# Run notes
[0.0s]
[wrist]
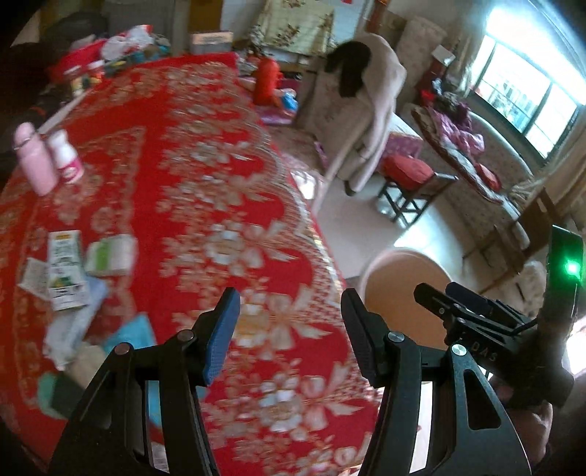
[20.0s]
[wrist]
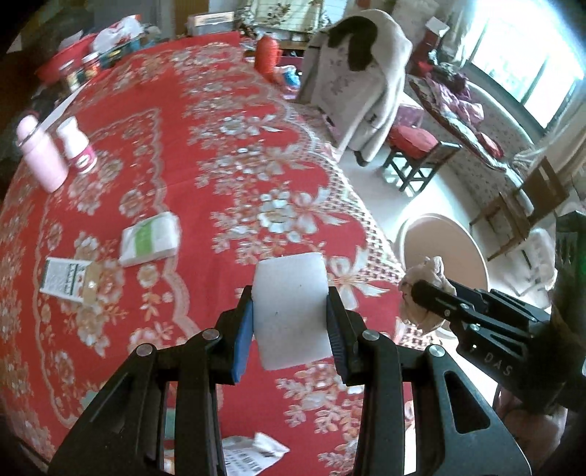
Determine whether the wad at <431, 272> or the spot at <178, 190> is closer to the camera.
wad at <431, 272>

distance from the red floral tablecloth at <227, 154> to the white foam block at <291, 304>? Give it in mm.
289

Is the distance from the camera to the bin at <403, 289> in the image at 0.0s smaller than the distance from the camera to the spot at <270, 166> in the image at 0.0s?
nope

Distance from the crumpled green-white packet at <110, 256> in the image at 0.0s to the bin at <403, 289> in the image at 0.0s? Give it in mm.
570

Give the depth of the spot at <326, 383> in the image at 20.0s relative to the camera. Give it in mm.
195

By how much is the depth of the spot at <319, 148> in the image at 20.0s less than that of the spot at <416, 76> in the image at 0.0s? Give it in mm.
1792

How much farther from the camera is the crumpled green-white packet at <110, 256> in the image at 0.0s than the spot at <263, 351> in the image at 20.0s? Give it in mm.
108

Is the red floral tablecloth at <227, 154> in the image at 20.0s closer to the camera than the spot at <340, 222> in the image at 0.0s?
yep

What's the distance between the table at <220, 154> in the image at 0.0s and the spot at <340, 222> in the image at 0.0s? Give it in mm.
1085

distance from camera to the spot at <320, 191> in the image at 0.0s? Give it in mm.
902

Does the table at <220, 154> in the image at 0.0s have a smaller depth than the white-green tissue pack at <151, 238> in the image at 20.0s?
nope

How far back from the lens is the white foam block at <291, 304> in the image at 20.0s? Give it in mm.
106

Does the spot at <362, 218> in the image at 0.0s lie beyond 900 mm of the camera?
yep

